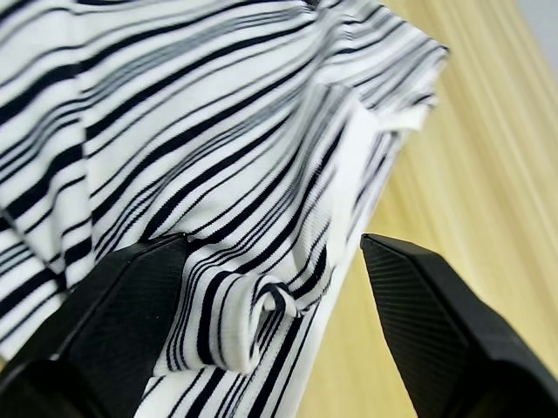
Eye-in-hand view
the point at (379, 71) distance to camera: 19.1 cm
the point at (505, 202) depth: 23.8 cm
depth of the point at (62, 165): 8.5 cm
